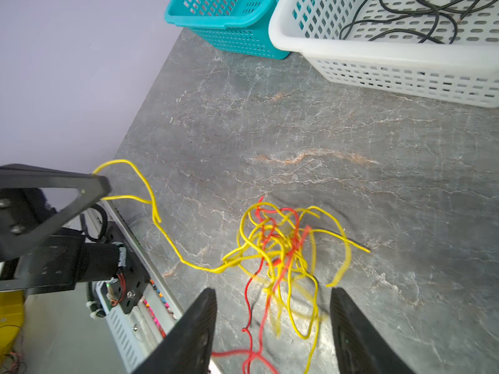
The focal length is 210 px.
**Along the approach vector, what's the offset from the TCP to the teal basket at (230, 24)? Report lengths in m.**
0.263m

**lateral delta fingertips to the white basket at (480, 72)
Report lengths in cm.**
right by 13.3cm

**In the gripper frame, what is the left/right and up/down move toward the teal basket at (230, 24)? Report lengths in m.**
left by 0.050m / up by 0.133m

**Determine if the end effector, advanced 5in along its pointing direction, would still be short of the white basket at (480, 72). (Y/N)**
N

